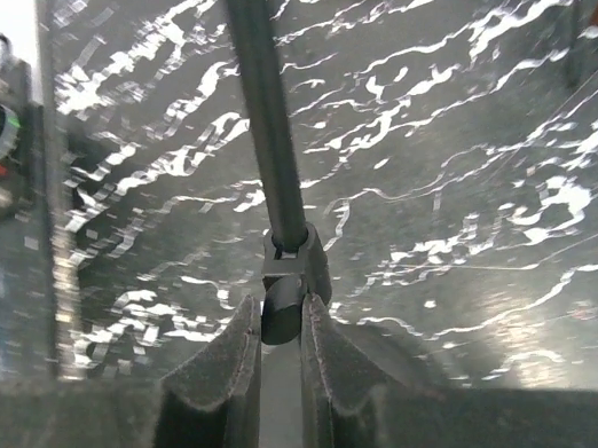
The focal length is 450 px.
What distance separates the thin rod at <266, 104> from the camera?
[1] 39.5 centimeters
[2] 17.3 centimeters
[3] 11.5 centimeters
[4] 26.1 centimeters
3
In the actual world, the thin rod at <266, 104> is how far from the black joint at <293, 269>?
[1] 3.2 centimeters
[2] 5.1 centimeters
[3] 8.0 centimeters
2
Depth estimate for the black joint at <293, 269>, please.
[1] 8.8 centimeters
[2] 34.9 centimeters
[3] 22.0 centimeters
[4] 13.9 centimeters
4
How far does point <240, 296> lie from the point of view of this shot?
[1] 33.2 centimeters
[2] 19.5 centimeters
1
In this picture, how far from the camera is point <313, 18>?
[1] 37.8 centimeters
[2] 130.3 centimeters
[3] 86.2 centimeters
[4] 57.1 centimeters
1
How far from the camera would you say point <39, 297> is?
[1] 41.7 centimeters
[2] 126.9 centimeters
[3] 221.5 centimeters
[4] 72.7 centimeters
1
